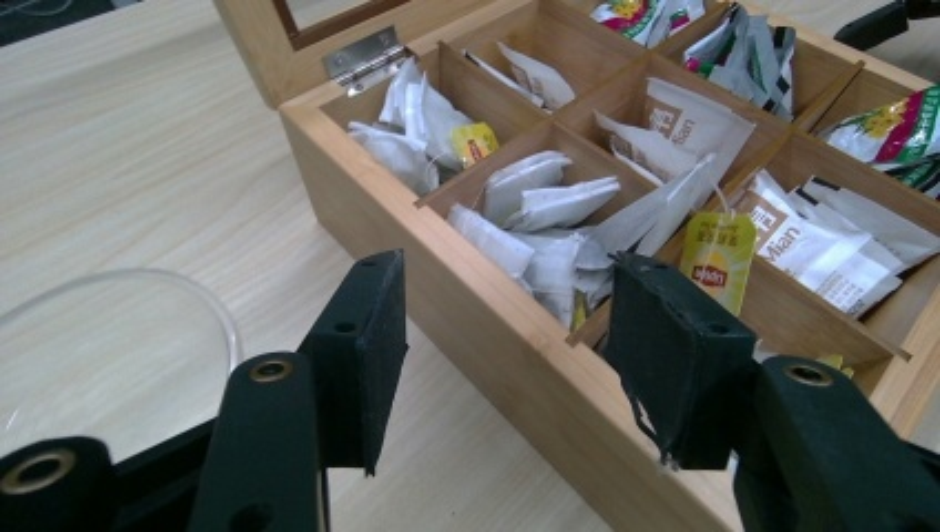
**If the photo is trimmed a little at a time from the top, which of the packet at pixel <890, 138> or the yellow tag at pixel <719, 233> gets cut off first?
(a) the packet (b) the yellow tag**
a

**If the packet at pixel <890, 138> is pushed straight away from the yellow tag at pixel <719, 233>, which way does the packet at pixel <890, 138> slide in the image, right or left?
(a) right (b) left**
a

**If a scanner bar swept this photo starting at its right side, which would it pass over sooner, the packet at pixel <890, 138> or the yellow tag at pixel <719, 233>?
(a) the packet (b) the yellow tag**
a

